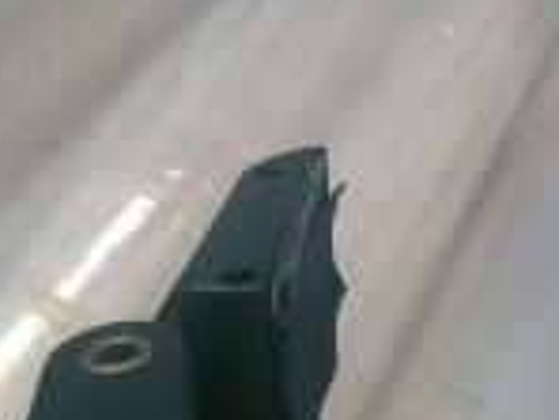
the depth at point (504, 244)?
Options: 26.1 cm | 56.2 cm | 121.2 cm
26.1 cm
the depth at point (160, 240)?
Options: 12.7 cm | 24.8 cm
24.8 cm
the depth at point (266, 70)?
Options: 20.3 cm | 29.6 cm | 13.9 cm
29.6 cm
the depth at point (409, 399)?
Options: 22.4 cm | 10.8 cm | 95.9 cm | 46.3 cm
22.4 cm
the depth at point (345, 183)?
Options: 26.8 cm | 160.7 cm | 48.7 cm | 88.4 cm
26.8 cm
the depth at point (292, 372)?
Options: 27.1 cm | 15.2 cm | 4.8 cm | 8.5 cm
8.5 cm
